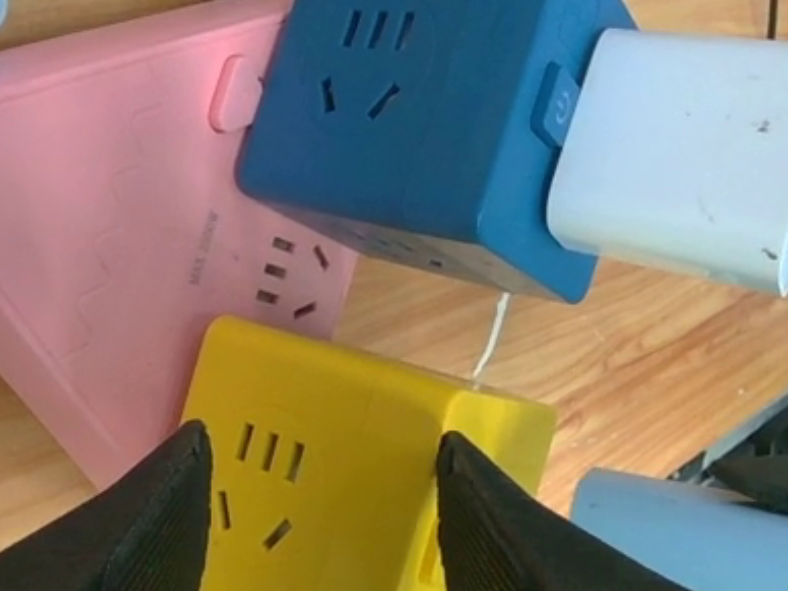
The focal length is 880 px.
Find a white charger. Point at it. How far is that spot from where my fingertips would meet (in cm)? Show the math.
Where the fingertips would meet: pixel (320, 435), depth ≈ 14.9 cm
White charger: pixel (705, 118), depth ≈ 15.1 cm
Ahead = object depth - fingertip depth = 15.1 - 14.9 = 0.2 cm
Right of the fingertips ≈ 6.7 cm
Down from the fingertips ≈ -5.4 cm
Total distance = √(ahead² + right² + down²) = √(0.2² + 6.7² + (-5.4)²) = 8.6 cm
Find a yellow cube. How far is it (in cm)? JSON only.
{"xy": [330, 419], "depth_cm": 16.6}
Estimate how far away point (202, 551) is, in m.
0.130
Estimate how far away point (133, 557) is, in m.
0.089
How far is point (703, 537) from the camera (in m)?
0.152
